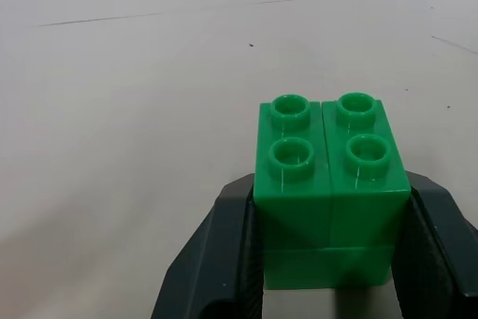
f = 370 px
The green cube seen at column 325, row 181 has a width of 3.2 centimeters.
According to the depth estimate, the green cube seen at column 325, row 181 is 7.6 centimeters from the camera.
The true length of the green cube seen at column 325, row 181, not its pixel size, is 4.7 centimeters.
